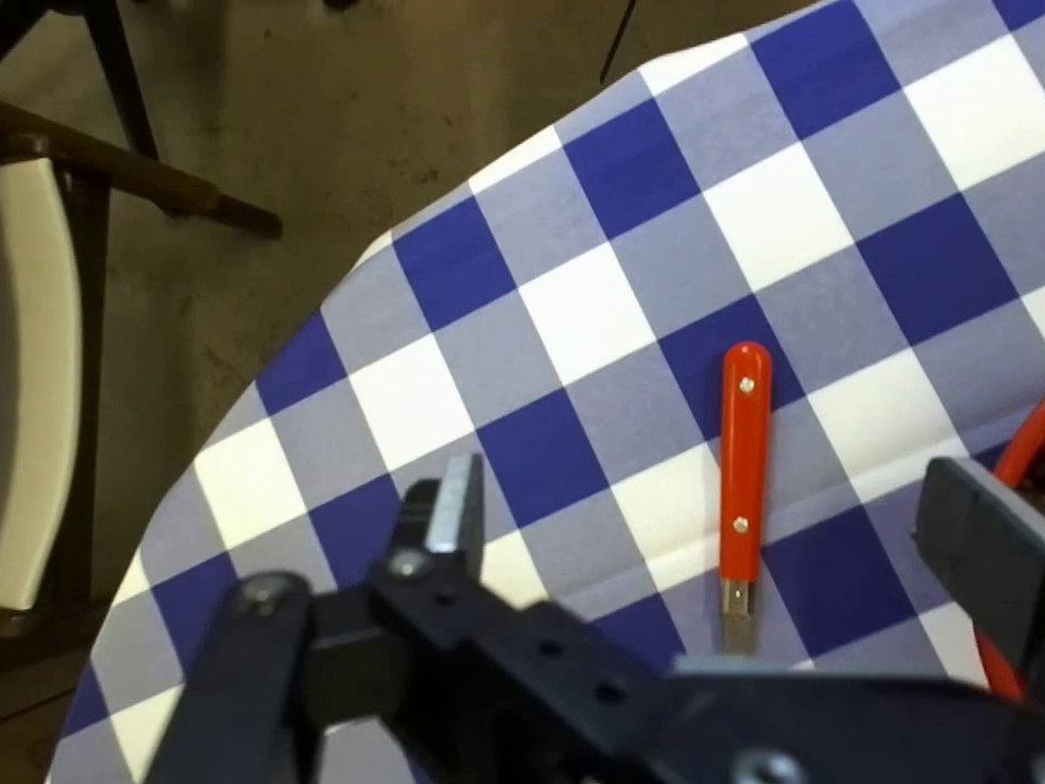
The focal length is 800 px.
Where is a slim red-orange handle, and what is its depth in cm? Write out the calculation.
Pixel: (748, 360)
Edge pixels: (739, 580), (749, 342)
Size in the image = √((749 − 739)² + (580 − 342)²) = 238 px
Physical size ≈ 8.7 cm
Depth = focal length × physical size / size in the image = 800 × 8.7 / 238 = 29.2 cm
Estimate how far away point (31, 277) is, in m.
0.747
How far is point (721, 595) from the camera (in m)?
0.296
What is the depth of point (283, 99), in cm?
117.5
